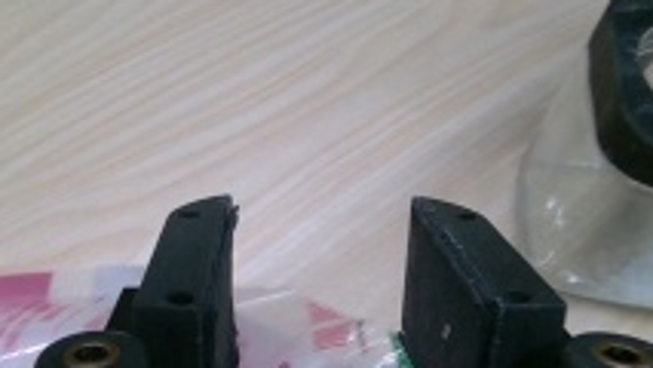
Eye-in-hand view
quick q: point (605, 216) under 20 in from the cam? yes
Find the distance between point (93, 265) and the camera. Close to 232 mm.
